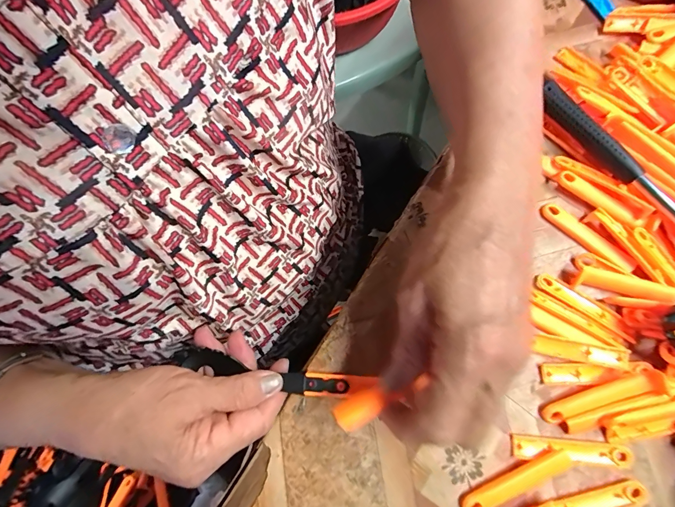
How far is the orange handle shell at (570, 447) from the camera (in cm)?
23.3
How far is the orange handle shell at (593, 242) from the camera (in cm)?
27.0
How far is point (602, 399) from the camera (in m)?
0.231
